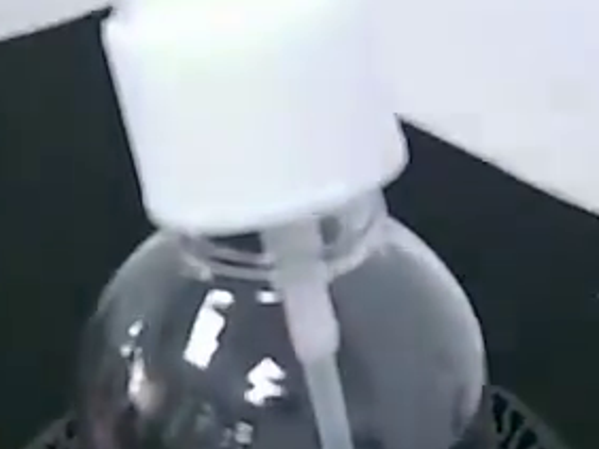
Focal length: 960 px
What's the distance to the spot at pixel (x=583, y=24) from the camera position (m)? ~0.39 metres
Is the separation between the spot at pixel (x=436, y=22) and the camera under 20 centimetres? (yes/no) No
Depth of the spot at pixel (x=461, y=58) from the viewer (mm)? ~425 millimetres
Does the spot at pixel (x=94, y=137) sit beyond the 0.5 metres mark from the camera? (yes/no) No
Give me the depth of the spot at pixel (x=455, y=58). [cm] ~43 centimetres
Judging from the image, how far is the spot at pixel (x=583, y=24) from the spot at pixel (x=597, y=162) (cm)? ~6 centimetres
